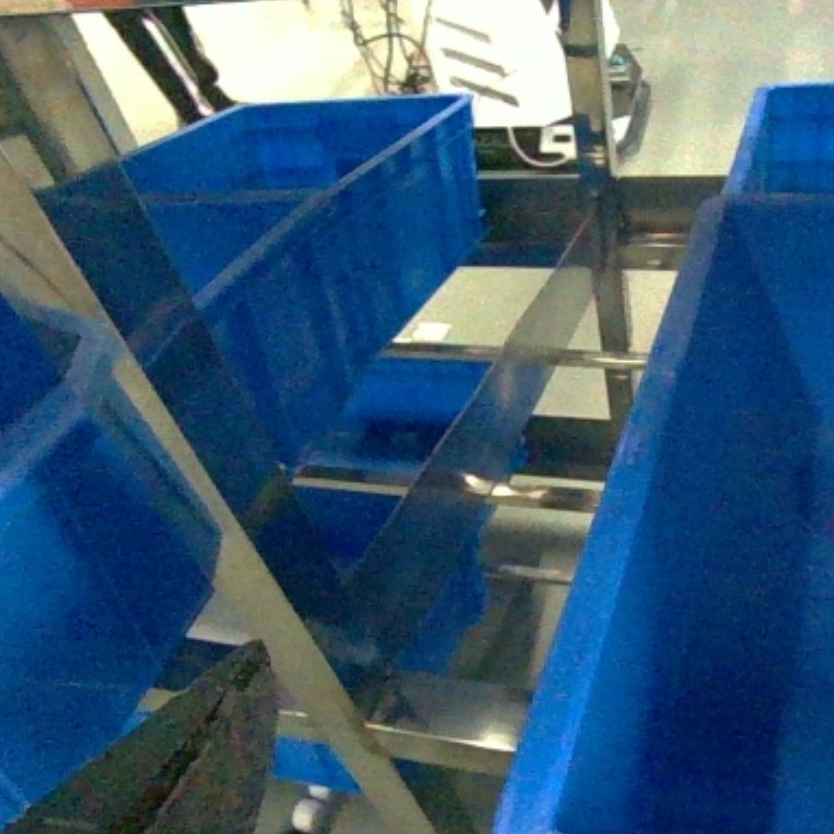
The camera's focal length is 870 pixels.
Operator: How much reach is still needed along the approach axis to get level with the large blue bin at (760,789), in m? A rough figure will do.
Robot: 0.22 m
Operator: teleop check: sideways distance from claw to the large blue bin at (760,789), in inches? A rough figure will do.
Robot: 4 in to the right
